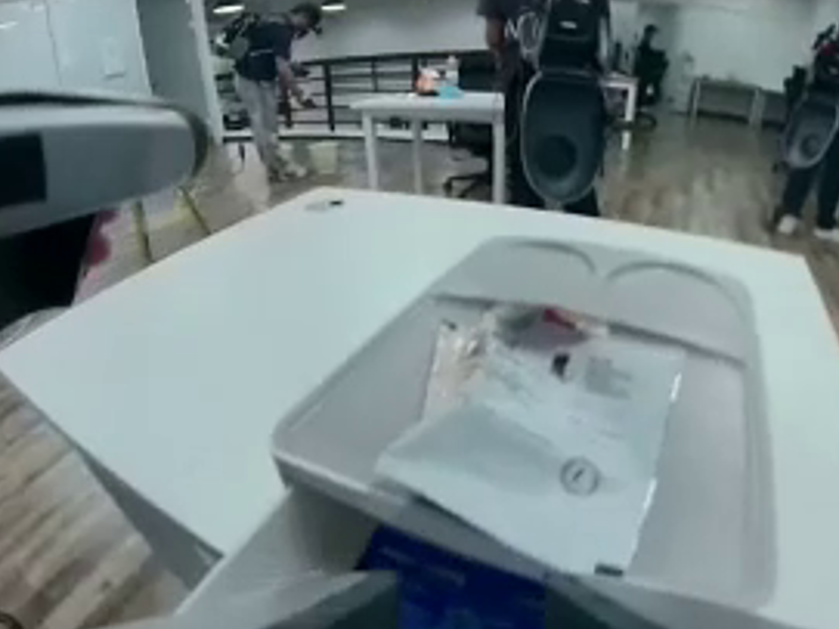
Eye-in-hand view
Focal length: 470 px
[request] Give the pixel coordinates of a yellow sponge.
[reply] no yellow sponge in this image
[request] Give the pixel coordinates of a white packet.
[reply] (x=546, y=444)
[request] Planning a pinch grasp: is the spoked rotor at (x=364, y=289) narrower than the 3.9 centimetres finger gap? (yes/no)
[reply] not found
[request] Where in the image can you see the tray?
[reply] (x=719, y=469)
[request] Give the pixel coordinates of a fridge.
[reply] not visible
